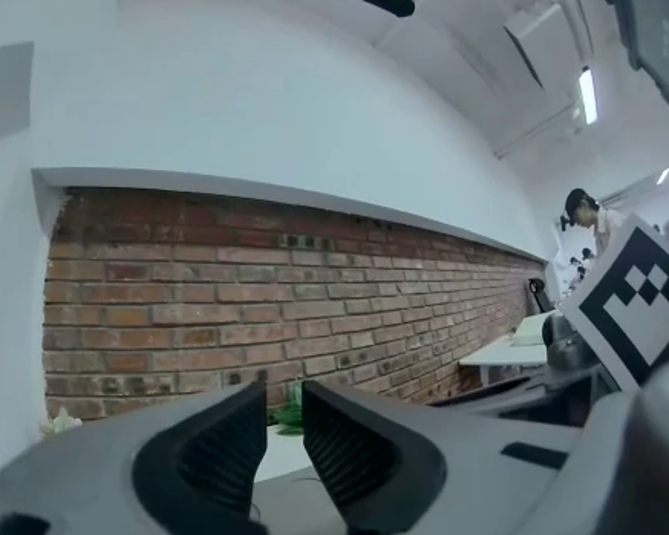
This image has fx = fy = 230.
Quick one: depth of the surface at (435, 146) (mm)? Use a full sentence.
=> From the lens, the surface at (435, 146) is about 1415 mm away.
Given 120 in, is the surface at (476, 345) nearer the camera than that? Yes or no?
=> yes
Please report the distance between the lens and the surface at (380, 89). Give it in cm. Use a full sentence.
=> The distance from the camera to the surface at (380, 89) is 125.6 cm.
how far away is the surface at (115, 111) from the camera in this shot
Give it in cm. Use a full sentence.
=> The z-distance from the camera to the surface at (115, 111) is 37.1 cm.
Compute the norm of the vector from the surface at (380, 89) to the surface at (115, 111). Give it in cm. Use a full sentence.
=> The real-world distance between the surface at (380, 89) and the surface at (115, 111) is approximately 141.7 cm.
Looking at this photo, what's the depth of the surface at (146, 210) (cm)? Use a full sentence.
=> The surface at (146, 210) has a depth from the camera of 50.9 cm.
